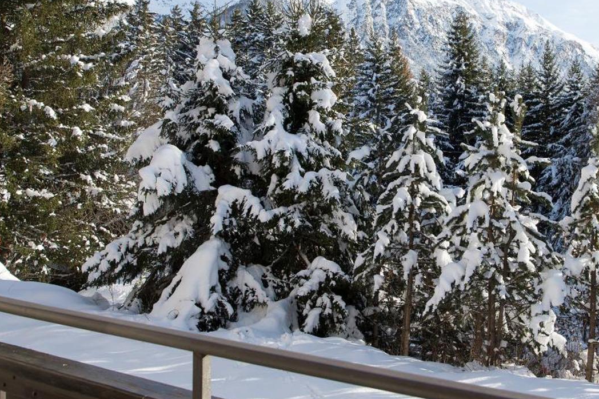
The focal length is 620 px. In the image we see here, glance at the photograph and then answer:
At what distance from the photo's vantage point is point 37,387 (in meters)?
2.33

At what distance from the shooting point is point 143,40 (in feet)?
99.9

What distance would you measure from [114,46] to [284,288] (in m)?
11.2

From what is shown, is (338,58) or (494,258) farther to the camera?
(338,58)

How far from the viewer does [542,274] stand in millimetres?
13259

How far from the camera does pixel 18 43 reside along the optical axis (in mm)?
17491

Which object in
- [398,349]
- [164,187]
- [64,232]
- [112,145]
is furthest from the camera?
[112,145]

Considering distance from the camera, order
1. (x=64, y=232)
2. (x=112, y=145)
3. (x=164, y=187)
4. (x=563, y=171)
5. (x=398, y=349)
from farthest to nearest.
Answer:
(x=563, y=171) → (x=112, y=145) → (x=64, y=232) → (x=398, y=349) → (x=164, y=187)

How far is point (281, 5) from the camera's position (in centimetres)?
2699

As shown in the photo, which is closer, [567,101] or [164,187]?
[164,187]

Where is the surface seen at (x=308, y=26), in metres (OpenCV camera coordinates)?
(0.21, -3.93, 13.94)

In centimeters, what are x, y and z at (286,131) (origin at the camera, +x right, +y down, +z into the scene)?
(-25, -145, 1333)

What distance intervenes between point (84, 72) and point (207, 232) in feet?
26.2

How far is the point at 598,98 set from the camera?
90.3 feet

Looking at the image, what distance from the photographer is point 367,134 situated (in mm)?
21768

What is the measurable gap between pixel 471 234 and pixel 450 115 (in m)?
17.6

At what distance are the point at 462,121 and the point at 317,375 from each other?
28596 mm

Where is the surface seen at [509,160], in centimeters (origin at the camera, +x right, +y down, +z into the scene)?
(456, -82, 1303)

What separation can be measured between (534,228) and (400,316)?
433 centimetres

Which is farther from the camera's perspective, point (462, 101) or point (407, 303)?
point (462, 101)

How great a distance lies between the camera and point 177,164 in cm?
1251

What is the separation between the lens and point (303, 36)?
13.9m

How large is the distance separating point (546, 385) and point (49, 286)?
9261 millimetres
